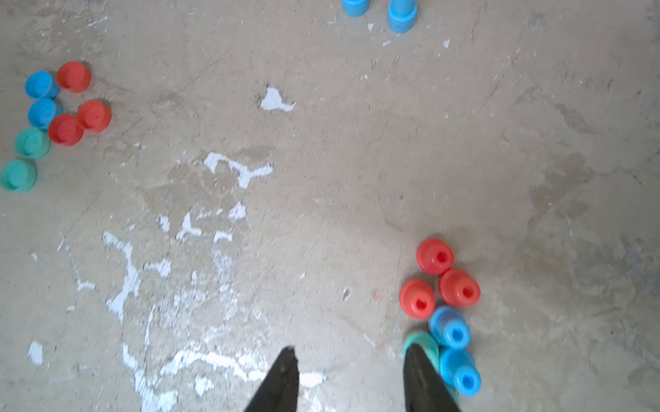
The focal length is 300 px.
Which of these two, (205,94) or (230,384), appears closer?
(230,384)

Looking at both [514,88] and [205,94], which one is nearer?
[514,88]

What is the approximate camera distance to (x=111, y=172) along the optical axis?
0.918ft

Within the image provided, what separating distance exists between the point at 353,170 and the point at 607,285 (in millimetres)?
216

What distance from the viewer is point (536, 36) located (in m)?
0.26

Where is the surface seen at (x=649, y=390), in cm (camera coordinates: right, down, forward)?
(23.5, 12.6, 21.4)

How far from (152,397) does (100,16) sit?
1.082 feet

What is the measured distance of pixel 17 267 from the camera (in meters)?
0.28

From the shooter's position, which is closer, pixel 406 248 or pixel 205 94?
pixel 406 248

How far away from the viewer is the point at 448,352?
217 millimetres

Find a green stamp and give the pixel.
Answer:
[420, 341]

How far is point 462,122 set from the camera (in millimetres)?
253

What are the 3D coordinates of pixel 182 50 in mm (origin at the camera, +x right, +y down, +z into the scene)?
(-138, -138, 289)

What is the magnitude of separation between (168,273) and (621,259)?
36.5 centimetres

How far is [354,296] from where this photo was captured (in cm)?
24.4

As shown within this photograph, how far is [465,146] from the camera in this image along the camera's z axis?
0.25 meters

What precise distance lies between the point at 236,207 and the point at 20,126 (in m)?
0.22

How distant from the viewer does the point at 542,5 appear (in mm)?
259
